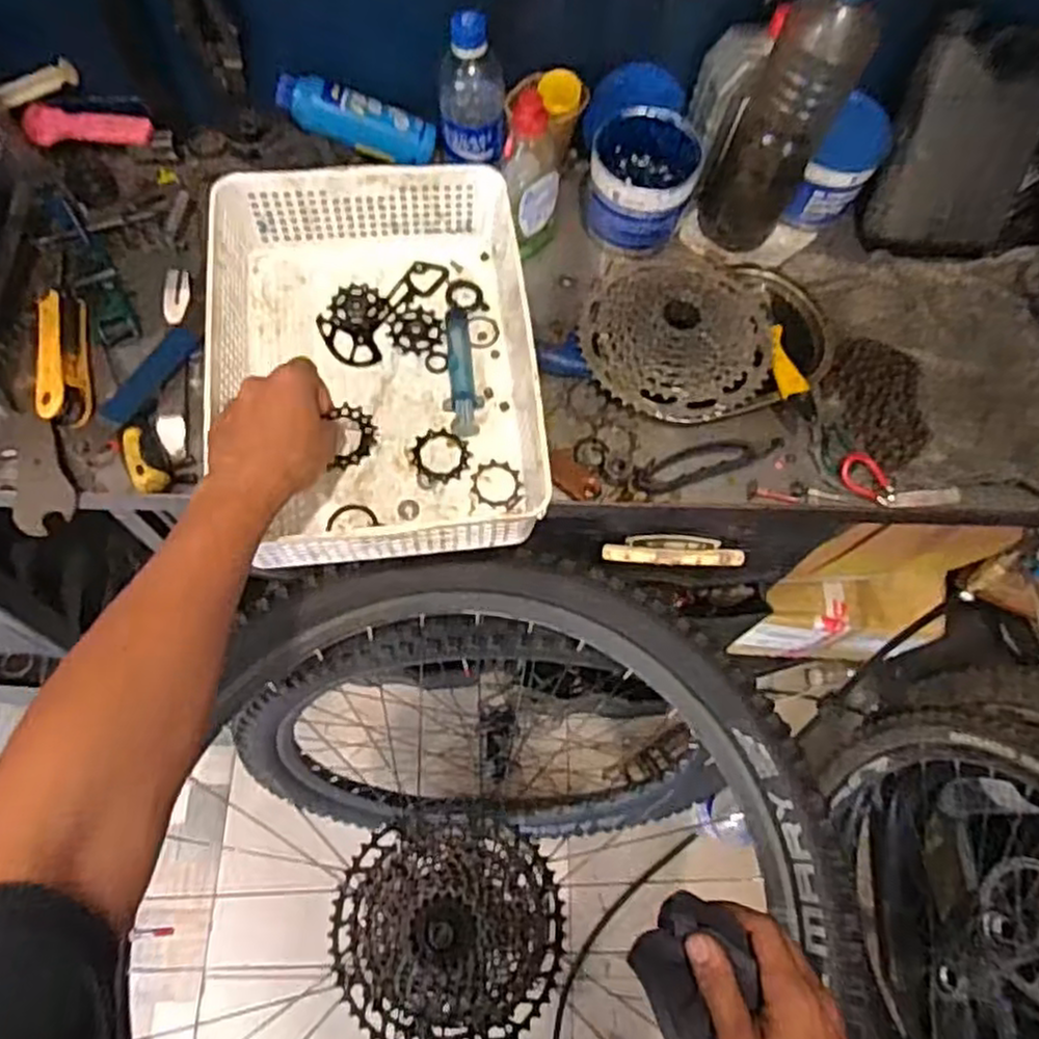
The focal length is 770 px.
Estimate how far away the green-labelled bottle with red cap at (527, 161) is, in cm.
70.5
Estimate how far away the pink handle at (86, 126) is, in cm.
76.3
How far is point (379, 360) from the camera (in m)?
0.585
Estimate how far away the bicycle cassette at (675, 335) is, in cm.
71.2
